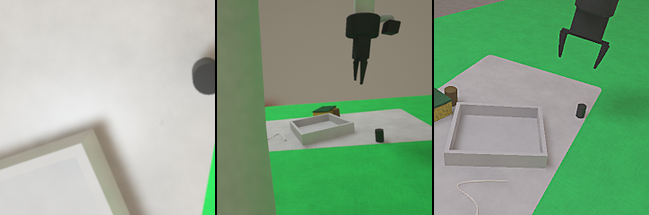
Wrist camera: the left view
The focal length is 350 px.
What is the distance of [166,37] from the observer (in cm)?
22.5

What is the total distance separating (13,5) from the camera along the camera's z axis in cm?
24.2

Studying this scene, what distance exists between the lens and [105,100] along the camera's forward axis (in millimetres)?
246

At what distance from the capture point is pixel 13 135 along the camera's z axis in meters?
0.27

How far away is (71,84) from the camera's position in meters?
0.25

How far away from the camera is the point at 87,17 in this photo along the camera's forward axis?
23.3cm

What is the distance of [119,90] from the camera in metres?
0.24

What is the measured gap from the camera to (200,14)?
217mm
